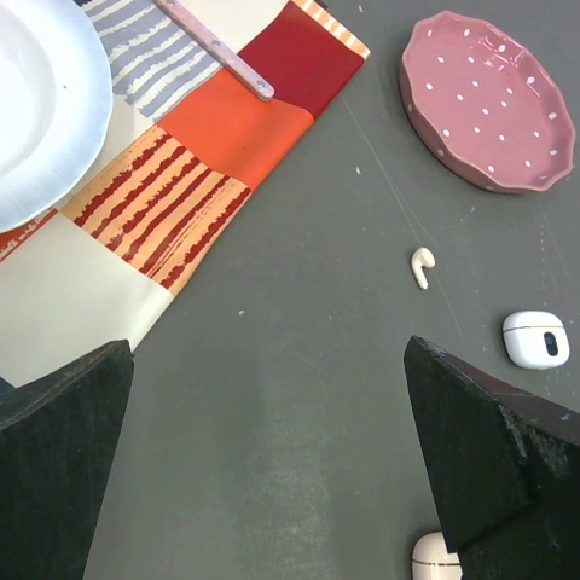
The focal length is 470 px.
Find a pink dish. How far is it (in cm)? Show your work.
Position in the image: (483, 105)
Endpoints: (420, 22), (548, 189)
Apparent size = √((548 - 420)² + (189 - 22)²) = 210 px
Physical size ≈ 19.2 cm
Distance from the camera = focal length × physical size / apparent size = 470 × 19.2 / 210 = 43.0 cm
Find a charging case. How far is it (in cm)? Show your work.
Position in the image: (535, 335)
Endpoints: (533, 310), (539, 369)
Apparent size = √((539 - 533)² + (369 - 310)²) = 59 px
Physical size ≈ 4.5 cm
Distance from the camera = focal length × physical size / apparent size = 470 × 4.5 / 59 = 35.8 cm
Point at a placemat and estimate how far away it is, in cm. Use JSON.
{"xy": [83, 277], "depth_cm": 27.3}
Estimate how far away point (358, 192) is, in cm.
37.0
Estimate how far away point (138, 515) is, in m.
0.247
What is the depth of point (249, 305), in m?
0.308
